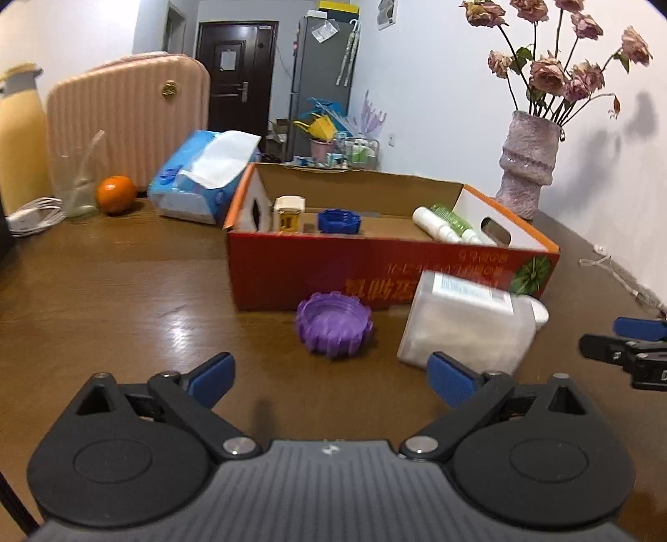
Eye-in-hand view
Estimate the camera's range to the brown wooden table at (125, 299). In inches, please. Just the number.
Answer: 9.2
Report the depth value at pixel (207, 390). In inches, please. Just the number.
Answer: 4.2
Give the depth of pixel (370, 277) relative to the camera. In inches, please. Just the number.
Answer: 9.5
i need the depth for pixel (578, 188)
In inches, please. Just the number.
Answer: 23.9
